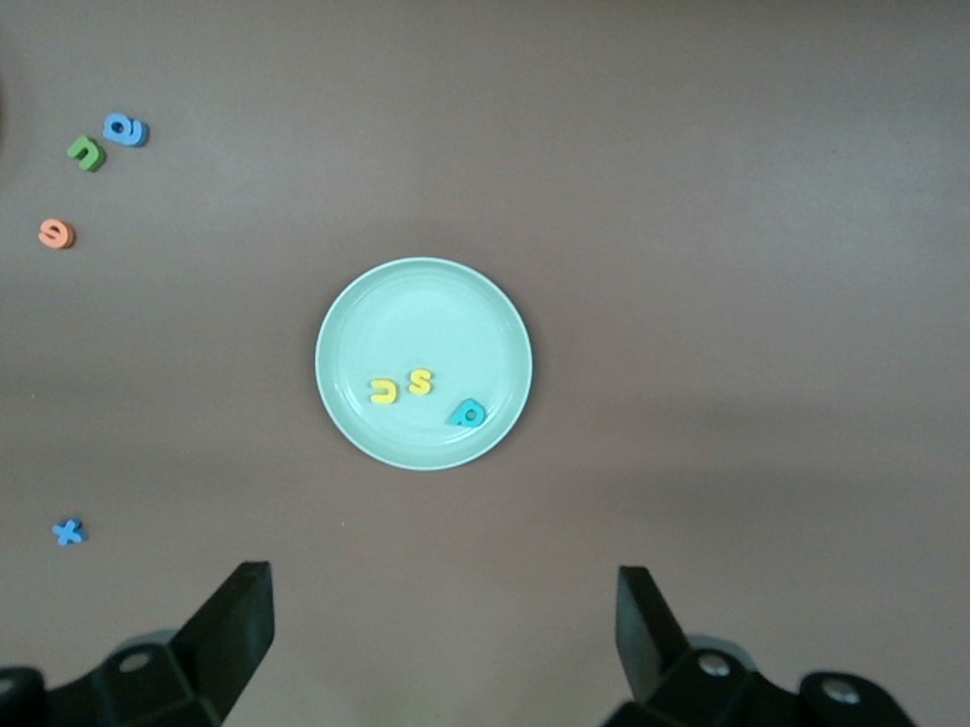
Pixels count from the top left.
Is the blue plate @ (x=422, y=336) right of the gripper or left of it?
left
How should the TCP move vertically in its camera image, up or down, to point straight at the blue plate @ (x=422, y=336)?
up
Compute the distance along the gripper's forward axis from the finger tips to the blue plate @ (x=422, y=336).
39.8 cm
